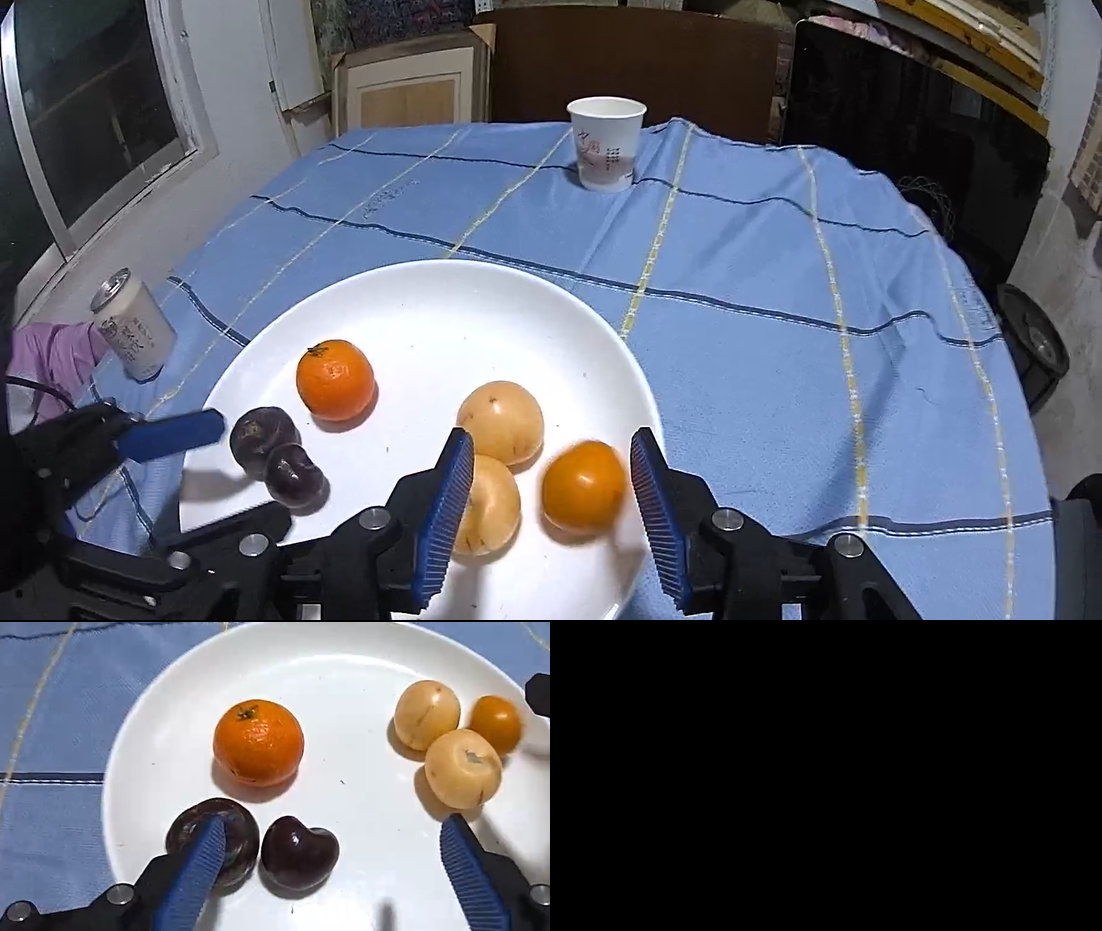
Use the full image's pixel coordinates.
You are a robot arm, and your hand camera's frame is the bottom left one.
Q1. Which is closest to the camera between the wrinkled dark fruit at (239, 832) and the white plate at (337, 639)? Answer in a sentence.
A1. Comparing the wrinkled dark fruit at (239, 832) with the white plate at (337, 639), the nearer to the camera is the wrinkled dark fruit.

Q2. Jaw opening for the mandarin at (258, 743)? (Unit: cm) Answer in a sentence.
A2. Measured across, the mandarin at (258, 743) comes to 4.5 centimetres.

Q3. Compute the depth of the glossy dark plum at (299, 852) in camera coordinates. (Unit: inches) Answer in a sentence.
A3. The depth of the glossy dark plum at (299, 852) is 6.0 inches.

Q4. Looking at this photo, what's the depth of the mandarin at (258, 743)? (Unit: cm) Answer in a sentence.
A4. The mandarin at (258, 743) sits 17.3 centimetres from the camera.

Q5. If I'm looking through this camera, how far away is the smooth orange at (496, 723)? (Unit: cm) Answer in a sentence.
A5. Along the camera's viewing axis, the smooth orange at (496, 723) is 20.3 centimetres out.

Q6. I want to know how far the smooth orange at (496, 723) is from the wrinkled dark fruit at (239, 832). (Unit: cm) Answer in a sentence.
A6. The real-world distance between the smooth orange at (496, 723) and the wrinkled dark fruit at (239, 832) is approximately 15.1 centimetres.

